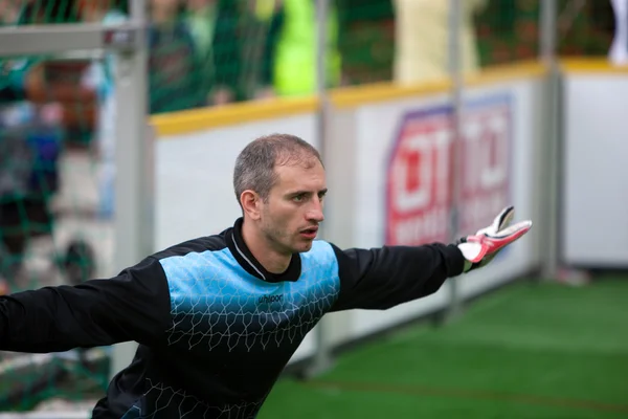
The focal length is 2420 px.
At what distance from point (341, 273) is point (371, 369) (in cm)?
734

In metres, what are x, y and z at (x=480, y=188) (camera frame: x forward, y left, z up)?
(19.50, -1.34, 0.17)

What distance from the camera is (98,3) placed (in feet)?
48.4

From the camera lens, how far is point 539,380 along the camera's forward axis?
49.4 ft

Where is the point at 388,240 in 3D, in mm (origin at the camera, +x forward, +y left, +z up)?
(16844, -521, -215)

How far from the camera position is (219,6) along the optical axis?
733 inches

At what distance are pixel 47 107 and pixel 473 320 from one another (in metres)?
3.62

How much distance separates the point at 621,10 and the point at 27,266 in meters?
9.14

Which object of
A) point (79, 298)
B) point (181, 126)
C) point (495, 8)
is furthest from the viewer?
point (495, 8)

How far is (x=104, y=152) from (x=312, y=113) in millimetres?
2659

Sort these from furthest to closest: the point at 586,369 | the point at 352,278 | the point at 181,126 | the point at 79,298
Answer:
the point at 586,369
the point at 181,126
the point at 352,278
the point at 79,298

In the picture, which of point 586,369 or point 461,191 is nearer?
point 586,369

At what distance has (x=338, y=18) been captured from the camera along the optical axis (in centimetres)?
2420

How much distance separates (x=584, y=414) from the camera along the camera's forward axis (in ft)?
44.6

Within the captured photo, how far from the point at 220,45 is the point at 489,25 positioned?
5991 mm

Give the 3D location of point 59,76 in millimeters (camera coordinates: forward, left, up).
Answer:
(20594, 2168, 1126)

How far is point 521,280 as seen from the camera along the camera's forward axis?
21.3m

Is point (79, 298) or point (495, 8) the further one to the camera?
point (495, 8)

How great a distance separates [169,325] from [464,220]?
11601 millimetres

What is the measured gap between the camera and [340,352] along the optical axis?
53.5ft

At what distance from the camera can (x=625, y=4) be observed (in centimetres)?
2284

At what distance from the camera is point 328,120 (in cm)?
1566

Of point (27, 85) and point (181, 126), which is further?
point (27, 85)
